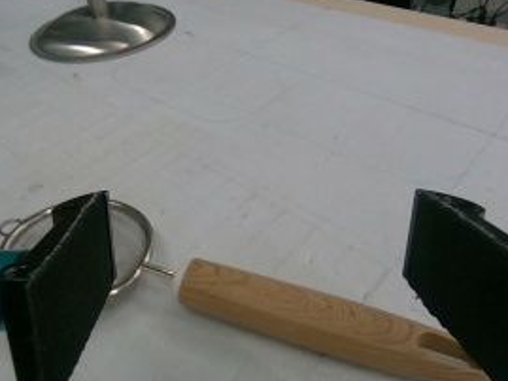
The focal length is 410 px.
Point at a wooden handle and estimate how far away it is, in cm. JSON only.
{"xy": [310, 317], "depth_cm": 15.2}
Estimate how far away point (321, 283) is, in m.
0.183
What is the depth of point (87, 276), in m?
0.083
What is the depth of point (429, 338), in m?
0.147
